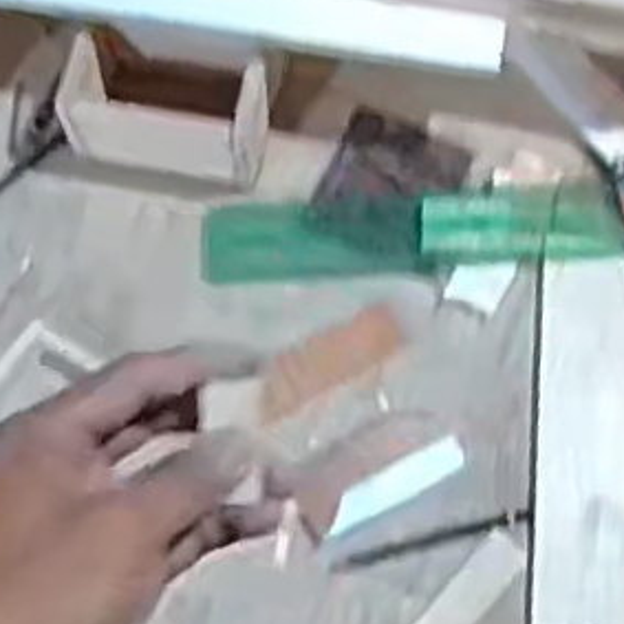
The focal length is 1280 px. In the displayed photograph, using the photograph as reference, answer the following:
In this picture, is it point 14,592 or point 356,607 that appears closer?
point 14,592

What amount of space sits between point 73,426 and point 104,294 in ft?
1.170

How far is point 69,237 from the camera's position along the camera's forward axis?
2.546 ft

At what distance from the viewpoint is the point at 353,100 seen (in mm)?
810

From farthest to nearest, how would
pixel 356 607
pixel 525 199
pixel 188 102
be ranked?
pixel 188 102 → pixel 525 199 → pixel 356 607

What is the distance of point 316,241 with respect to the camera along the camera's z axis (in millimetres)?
766

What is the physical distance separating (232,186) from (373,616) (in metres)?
0.269

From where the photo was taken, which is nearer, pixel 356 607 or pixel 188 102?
pixel 356 607

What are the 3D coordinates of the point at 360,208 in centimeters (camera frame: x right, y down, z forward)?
(3.0, -6.2, 77.0)

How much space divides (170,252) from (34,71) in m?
0.150

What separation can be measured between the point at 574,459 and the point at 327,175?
0.226m

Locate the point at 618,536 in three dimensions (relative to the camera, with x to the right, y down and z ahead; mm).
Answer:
(168, 123, 689)

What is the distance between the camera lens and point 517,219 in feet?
2.497

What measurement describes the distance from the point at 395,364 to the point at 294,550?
0.395 feet

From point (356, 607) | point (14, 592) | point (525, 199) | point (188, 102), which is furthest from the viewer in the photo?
point (188, 102)

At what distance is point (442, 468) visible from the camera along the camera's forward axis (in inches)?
28.05

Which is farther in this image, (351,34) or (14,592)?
(351,34)

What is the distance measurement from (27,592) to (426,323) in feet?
1.351

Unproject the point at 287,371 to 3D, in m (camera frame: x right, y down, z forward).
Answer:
(-0.013, 0.034, 0.740)

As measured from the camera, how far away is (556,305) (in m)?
0.745

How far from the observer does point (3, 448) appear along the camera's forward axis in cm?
40.2

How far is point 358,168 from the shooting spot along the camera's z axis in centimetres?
77.8

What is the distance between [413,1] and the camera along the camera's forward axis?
0.742 m
